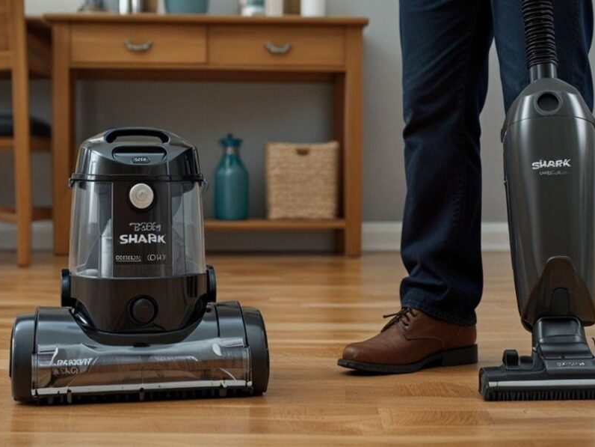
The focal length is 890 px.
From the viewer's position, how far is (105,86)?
3.29 m

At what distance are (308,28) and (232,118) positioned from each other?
21.6 inches

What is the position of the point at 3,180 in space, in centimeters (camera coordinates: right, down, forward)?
(-107, -16, 329)

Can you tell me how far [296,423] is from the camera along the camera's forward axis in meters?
0.95

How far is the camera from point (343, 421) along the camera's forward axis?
3.15 feet

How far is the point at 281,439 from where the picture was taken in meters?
0.90

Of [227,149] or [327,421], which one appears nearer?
[327,421]

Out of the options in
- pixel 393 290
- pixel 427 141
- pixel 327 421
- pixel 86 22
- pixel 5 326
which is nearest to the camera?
pixel 327 421

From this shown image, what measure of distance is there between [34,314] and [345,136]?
6.65 feet

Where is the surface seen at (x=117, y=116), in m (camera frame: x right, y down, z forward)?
(-0.66, -0.39, 3.30)

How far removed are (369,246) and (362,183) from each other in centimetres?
23

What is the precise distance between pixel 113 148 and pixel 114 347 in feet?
0.75

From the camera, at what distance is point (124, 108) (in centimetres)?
330

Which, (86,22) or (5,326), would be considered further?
(86,22)

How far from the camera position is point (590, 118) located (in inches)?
39.7

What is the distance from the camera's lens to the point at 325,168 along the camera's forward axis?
3.03 metres

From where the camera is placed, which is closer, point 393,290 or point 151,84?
point 393,290

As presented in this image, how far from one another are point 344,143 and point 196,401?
6.76 feet

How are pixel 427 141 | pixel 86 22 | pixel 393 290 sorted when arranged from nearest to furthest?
1. pixel 427 141
2. pixel 393 290
3. pixel 86 22

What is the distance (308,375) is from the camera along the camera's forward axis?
1.20 m

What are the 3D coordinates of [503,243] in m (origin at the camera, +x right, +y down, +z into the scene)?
(0.76, 0.07, 3.27)

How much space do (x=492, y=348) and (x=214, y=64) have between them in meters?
1.78

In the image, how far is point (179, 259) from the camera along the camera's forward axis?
3.52 feet
